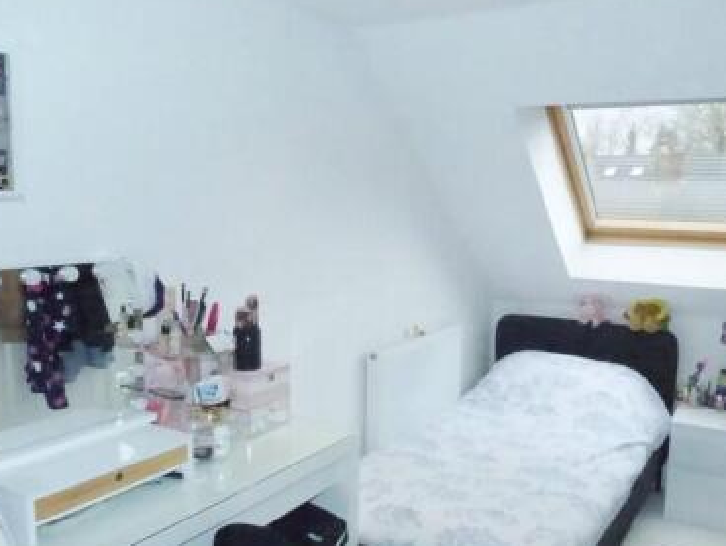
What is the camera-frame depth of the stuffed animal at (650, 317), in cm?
345.9
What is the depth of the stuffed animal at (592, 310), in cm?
360.3
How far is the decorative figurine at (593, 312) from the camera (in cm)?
360.3
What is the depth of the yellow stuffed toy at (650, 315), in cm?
345.9
